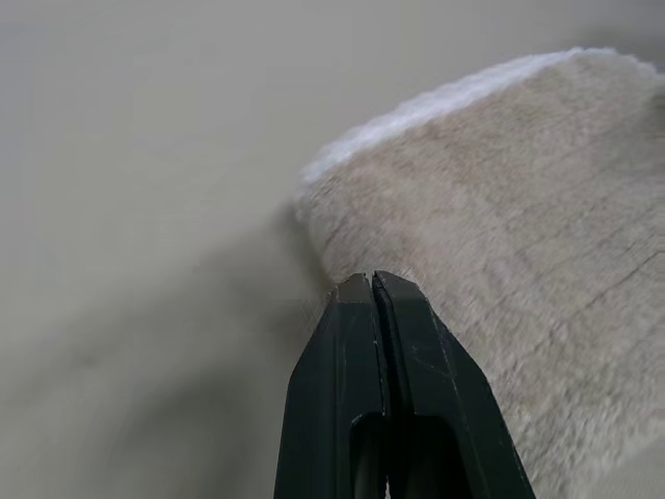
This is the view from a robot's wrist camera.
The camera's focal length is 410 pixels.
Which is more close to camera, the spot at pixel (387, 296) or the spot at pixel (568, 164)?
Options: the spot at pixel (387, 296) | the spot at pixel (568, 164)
the spot at pixel (387, 296)
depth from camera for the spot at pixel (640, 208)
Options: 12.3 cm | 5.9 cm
12.3 cm
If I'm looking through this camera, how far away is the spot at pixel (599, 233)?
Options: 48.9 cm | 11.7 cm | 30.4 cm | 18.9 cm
11.7 cm
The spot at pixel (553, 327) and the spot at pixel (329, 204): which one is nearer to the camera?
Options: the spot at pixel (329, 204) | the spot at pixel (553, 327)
the spot at pixel (553, 327)
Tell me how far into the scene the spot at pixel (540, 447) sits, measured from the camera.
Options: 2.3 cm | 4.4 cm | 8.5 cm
8.5 cm
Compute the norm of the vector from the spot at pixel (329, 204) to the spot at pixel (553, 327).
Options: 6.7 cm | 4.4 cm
6.7 cm
